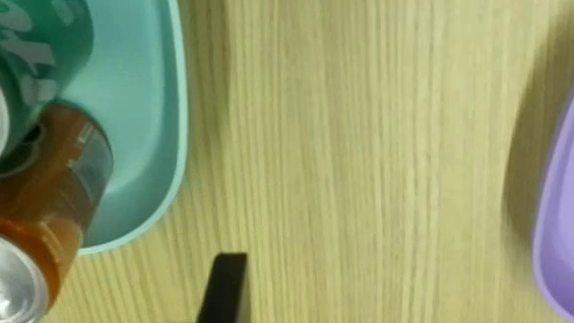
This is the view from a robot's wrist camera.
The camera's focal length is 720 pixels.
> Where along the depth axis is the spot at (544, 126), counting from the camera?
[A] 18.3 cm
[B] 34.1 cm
B
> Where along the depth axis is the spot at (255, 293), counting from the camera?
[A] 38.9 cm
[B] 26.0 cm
A
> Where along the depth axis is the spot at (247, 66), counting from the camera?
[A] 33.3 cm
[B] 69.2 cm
A
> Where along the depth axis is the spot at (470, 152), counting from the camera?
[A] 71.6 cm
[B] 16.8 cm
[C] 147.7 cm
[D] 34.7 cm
D
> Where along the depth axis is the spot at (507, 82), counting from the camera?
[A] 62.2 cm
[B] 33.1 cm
B
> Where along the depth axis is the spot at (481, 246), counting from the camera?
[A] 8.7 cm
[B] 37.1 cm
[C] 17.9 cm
B
